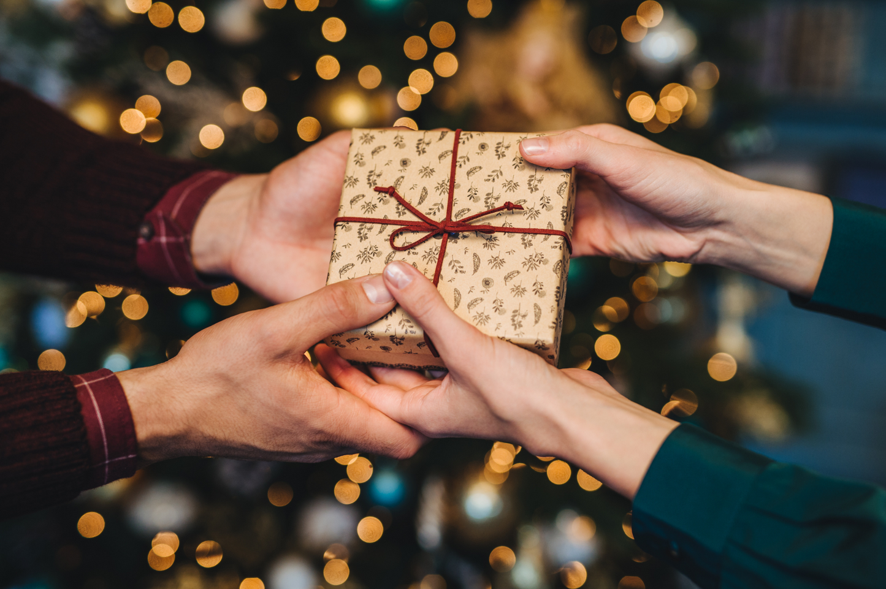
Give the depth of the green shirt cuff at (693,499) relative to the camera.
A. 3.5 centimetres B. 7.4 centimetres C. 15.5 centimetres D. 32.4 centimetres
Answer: D. 32.4 centimetres
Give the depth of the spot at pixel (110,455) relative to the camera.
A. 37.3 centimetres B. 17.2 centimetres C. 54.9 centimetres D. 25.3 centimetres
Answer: A. 37.3 centimetres
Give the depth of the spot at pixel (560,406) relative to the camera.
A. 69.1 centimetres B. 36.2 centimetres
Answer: B. 36.2 centimetres
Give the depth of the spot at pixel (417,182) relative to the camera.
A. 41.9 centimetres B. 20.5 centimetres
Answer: A. 41.9 centimetres
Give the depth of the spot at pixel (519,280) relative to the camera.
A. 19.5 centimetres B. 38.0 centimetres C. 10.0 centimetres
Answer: B. 38.0 centimetres
